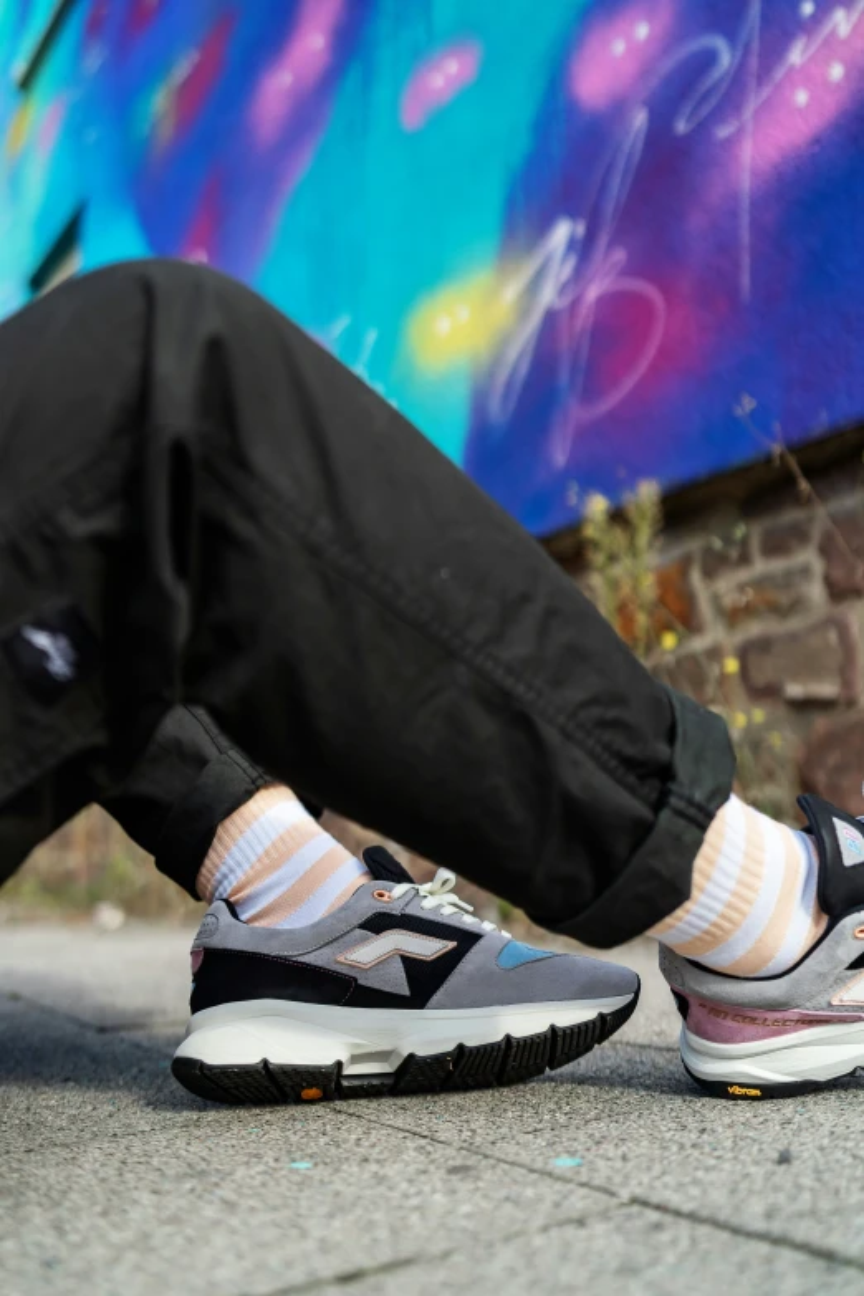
Operator: What's the distance from my viewpoint to the white shoelace seen at (444, 899)?
A) 0.8 m B) 1.4 m C) 2.5 m D) 4.5 m
Robot: B
Operator: Given the pants cuff seen at (667, 835) and the gray sneaker seen at (388, 998), return the one farther from the camera.
A) the pants cuff B) the gray sneaker
Robot: B
Operator: How far into the scene is the black outsole seen at (409, 1073), counting from the camera?
A) 0.7 m B) 1.3 m C) 2.6 m D) 5.1 m
Robot: B
Operator: What length does the black outsole seen at (409, 1073) have?
A) 0.6 m B) 0.3 m C) 2.1 m D) 1.1 m
Robot: B
